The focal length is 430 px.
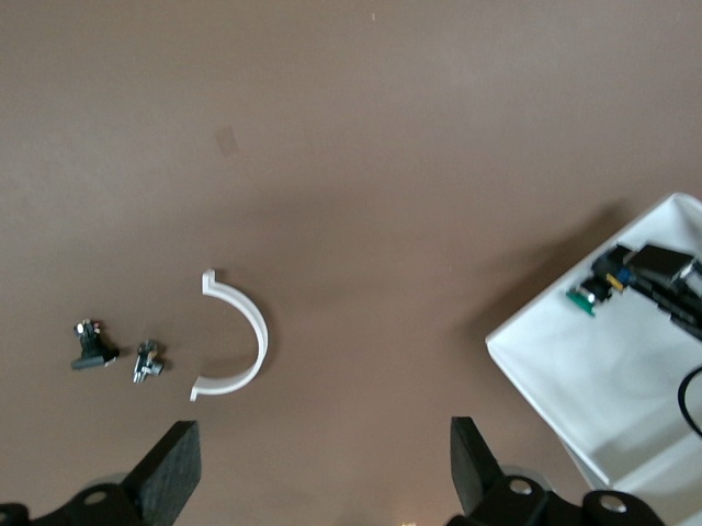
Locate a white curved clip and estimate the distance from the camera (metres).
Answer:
(261, 336), 0.568 metres

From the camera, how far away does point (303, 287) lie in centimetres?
56.1

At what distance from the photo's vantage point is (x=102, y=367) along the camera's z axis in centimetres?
61.2

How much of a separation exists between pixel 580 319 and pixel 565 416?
12.9 cm

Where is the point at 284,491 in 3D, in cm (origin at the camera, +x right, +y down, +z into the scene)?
(-11.2, 35.8, 67.6)

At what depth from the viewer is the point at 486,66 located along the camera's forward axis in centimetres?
46.8

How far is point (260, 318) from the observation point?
0.569 metres

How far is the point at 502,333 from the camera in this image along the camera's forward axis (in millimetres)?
508

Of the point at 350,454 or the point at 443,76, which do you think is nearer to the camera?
the point at 443,76

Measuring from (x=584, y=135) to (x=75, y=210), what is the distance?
629 millimetres

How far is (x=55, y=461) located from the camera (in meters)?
0.672

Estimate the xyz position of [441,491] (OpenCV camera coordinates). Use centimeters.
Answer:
(13.7, 35.3, 66.5)

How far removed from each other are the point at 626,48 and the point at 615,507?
524mm

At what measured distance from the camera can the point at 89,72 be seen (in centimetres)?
48.4

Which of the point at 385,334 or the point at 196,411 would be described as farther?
the point at 196,411

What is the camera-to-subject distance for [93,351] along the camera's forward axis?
58.2 centimetres

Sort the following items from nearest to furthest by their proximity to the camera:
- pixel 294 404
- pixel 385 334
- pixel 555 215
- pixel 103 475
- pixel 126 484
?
pixel 126 484 → pixel 555 215 → pixel 385 334 → pixel 294 404 → pixel 103 475

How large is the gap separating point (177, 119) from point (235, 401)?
1.292ft
